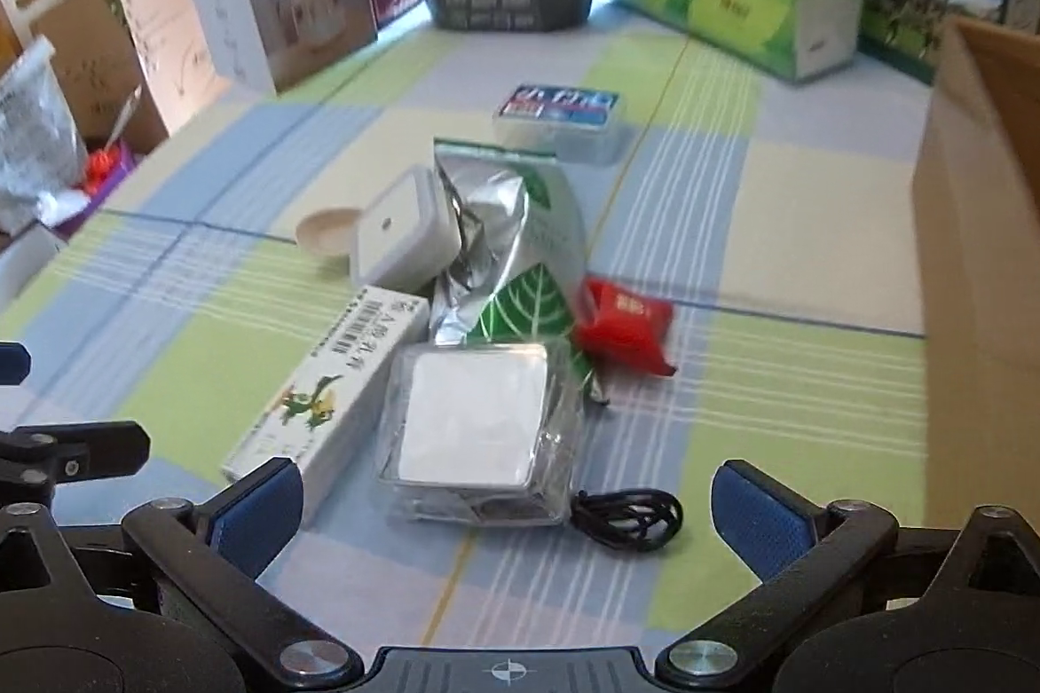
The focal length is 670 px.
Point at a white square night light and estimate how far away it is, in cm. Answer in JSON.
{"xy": [397, 234], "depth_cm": 34.3}
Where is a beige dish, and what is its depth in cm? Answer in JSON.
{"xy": [327, 232], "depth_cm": 39.2}
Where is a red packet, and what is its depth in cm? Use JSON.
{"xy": [620, 328], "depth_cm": 29.8}
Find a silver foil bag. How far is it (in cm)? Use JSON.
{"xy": [500, 242], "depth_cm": 34.0}
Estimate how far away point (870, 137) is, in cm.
43.3
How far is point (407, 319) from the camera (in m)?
0.317
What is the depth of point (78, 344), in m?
0.368
